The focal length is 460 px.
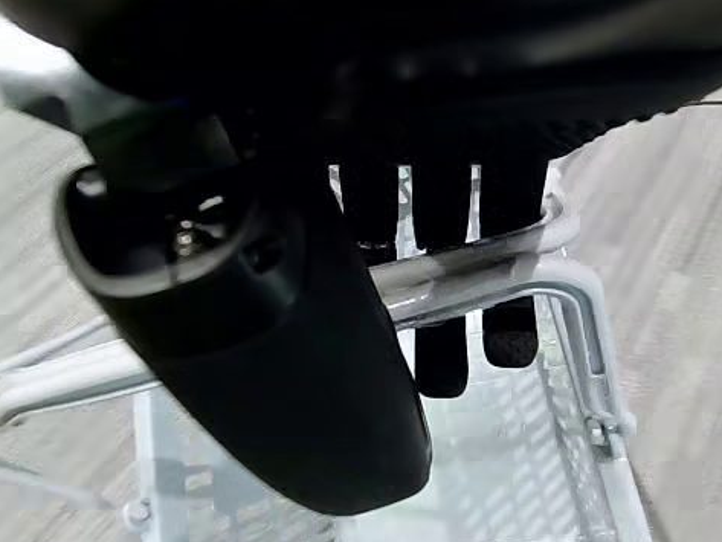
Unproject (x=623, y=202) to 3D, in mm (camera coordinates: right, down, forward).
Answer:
(493, -130, 826)

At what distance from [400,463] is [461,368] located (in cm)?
4.5

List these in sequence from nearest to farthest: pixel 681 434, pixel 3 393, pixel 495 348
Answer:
1. pixel 495 348
2. pixel 3 393
3. pixel 681 434

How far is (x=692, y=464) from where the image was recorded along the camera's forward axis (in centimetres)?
54.0

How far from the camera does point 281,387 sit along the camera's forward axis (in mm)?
66

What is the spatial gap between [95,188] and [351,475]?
0.199ft

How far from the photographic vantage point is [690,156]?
85.4 centimetres

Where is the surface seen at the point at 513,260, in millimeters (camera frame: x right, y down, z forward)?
(35, -3, 104)

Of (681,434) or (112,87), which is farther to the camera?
(681,434)

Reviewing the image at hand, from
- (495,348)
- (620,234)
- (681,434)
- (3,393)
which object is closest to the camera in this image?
(495,348)

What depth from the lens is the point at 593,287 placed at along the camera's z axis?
0.11 meters

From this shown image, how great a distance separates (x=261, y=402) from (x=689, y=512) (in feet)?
2.19

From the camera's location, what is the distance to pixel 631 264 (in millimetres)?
744

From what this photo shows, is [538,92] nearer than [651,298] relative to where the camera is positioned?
Yes

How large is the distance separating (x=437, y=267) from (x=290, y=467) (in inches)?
2.04

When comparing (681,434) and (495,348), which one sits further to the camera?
(681,434)

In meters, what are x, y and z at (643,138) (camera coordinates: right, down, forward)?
(0.578, -0.272, 0.906)

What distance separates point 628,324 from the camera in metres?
0.68

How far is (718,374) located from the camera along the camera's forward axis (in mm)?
604

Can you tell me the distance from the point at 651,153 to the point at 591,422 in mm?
927

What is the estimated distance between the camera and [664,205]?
802 mm

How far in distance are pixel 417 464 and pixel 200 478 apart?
0.771ft

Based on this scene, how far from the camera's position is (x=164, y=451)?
26.5cm
